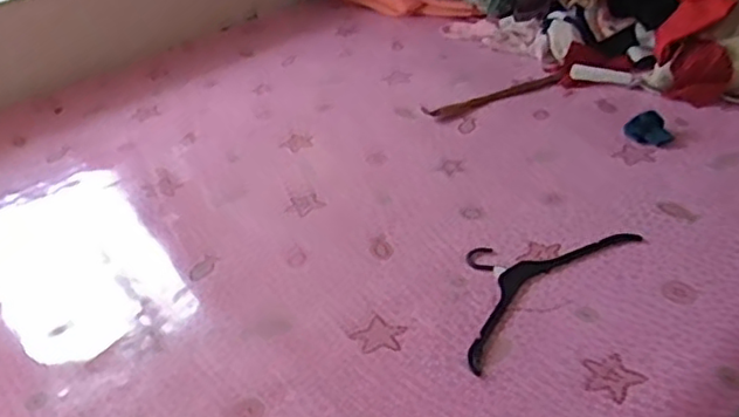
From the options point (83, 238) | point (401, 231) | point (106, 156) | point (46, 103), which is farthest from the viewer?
point (46, 103)

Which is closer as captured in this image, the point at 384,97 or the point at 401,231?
the point at 401,231

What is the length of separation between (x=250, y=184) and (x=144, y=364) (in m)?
0.52

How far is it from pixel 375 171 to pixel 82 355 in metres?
0.65

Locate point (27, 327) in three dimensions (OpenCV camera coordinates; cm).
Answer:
(-56.0, 19.4, 119.9)

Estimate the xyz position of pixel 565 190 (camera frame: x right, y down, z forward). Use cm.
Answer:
(35.4, -3.3, 132.4)

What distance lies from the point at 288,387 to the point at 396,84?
1.01m

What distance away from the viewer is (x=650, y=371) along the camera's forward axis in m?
0.94

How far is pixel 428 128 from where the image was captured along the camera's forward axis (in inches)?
63.28

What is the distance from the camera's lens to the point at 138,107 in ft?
6.05

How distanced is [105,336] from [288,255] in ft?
1.06

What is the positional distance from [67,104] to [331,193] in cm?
88.4

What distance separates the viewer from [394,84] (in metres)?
1.83

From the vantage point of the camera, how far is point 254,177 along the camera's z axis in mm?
1531

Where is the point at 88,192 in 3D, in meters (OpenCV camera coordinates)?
(-0.591, -0.033, 1.538)

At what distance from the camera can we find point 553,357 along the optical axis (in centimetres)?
99.2

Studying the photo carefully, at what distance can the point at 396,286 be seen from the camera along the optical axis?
3.798 feet

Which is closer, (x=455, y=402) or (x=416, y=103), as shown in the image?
(x=455, y=402)

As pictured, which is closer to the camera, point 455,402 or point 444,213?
point 455,402

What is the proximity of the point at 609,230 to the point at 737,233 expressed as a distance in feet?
0.62

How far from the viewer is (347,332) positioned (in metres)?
1.08

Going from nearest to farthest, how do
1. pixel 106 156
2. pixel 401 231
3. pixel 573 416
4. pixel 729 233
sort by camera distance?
pixel 573 416 → pixel 729 233 → pixel 401 231 → pixel 106 156

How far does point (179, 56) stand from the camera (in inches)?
83.78
